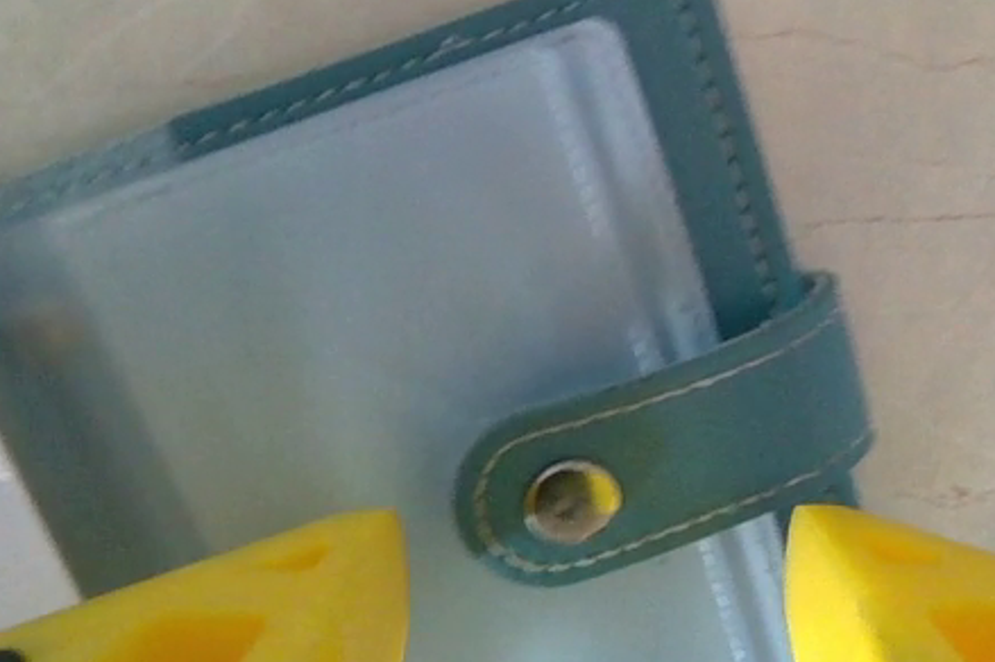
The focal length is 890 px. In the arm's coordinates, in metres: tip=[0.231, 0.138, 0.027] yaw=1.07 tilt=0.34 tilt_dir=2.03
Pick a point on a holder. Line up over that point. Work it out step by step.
Holder: pixel (436, 125)
Going straight down, the gripper lands at: (587, 534)
Gap right in the picture ≈ -0.014 m
Gap up in the picture ≈ 0.044 m
Picture right, in the arm's axes = (cos(yaw), sin(yaw)) = (cos(1.07), sin(1.07)) = (0.480, 0.877)
Picture up, in the arm's axes = (-sin(yaw), cos(yaw)) = (-0.877, 0.480)
Move = gap right * picture right + gap up * picture up = -0.014 * (0.480, 0.877) + 0.044 * (-0.877, 0.480) = (-0.045, 0.009) m
Goal = tip + move = (0.231, 0.138) + (-0.045, 0.009) = (0.186, 0.147) m
Length of the move = sqrt((-0.045)^2 + 0.009^2) = 0.046 m
Lined up before the move (within 0.02 m)? 0.046 >= 0.02, so no
